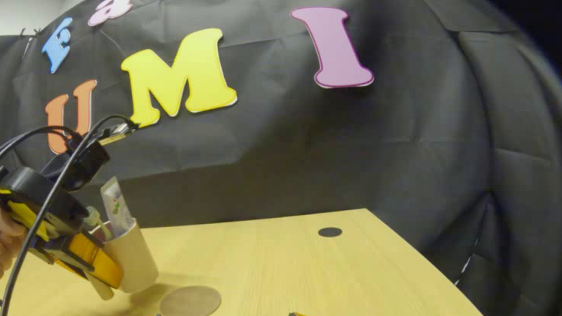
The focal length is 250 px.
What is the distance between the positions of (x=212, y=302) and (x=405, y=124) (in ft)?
2.103

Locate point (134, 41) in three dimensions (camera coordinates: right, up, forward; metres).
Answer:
(-0.463, 0.510, 0.668)

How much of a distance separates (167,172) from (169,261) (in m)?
0.315

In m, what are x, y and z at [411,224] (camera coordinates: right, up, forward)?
(0.381, -0.183, 0.607)

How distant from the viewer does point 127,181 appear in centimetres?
64.8

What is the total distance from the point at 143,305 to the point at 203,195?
16.21 inches

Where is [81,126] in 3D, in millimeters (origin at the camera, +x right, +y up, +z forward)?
(-702, 181, 678)

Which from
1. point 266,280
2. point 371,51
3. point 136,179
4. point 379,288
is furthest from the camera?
point 136,179

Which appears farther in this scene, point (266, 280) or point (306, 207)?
point (306, 207)

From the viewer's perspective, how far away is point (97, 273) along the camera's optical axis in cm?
19.4

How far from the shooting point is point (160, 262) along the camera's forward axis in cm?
41.7

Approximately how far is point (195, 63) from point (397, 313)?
784 millimetres

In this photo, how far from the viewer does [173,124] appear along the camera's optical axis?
65.3 cm

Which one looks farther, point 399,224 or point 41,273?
point 399,224

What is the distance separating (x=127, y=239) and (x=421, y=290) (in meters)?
0.420

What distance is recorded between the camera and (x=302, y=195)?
25.78 inches

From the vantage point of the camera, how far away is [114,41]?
2.222 feet

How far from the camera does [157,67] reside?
65.9 cm

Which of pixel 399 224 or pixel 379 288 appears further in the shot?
pixel 399 224

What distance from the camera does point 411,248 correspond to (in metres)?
0.396

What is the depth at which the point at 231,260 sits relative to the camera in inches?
16.63

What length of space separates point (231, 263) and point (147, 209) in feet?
1.345

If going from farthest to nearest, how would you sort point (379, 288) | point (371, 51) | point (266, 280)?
1. point (371, 51)
2. point (266, 280)
3. point (379, 288)
